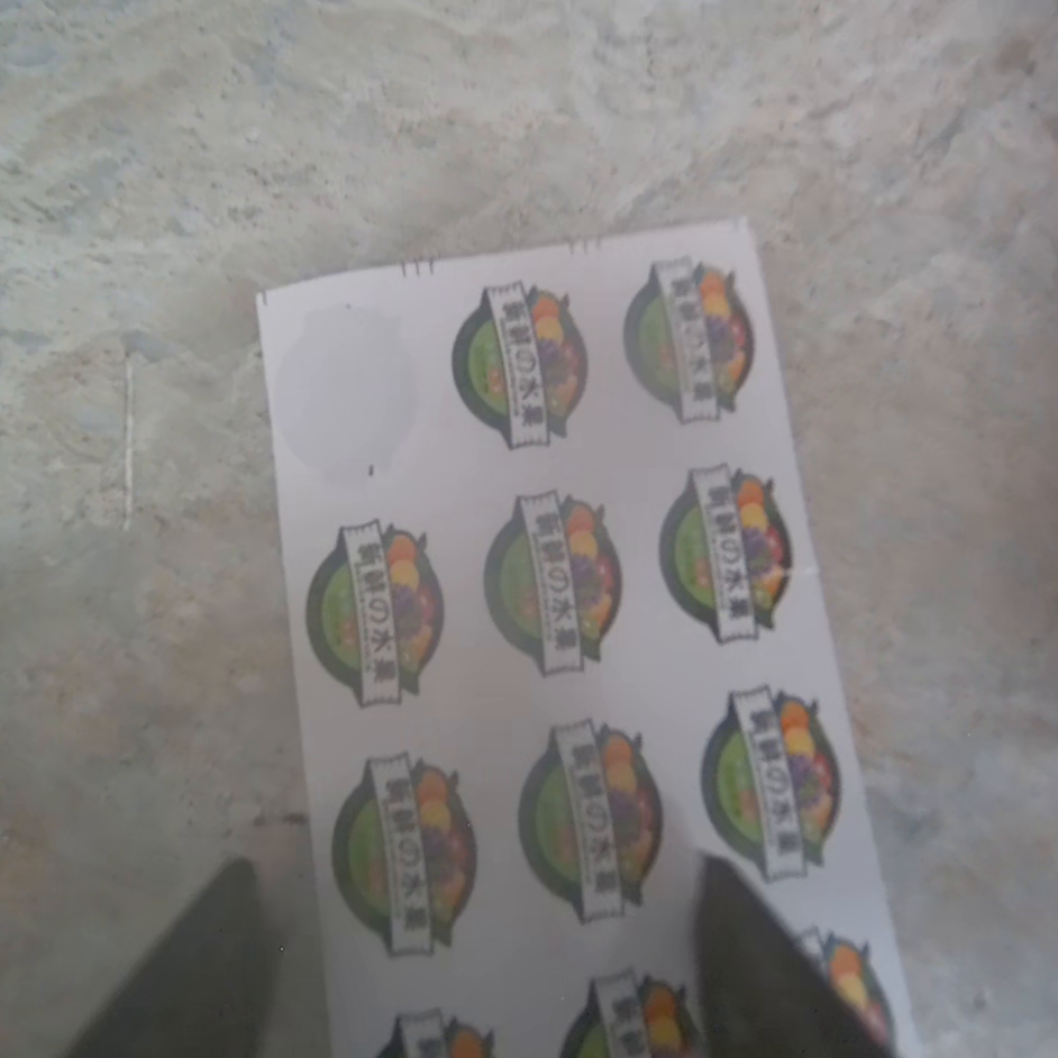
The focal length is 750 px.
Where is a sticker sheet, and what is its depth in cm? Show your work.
Location: (567, 682)
Endpoints: (300, 712), (831, 641)
Size in the image = sqrt((831 - 300)^2 + (712 - 641)^2) = 536 px
Physical size ≈ 7.2 cm
Depth = focal length * physical size / size in the image = 750 * 7.2 / 536 = 10.1 cm
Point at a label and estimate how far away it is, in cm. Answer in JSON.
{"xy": [755, 705], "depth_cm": 10.0}
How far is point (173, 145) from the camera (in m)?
0.11
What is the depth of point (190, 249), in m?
0.11
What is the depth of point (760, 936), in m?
0.08
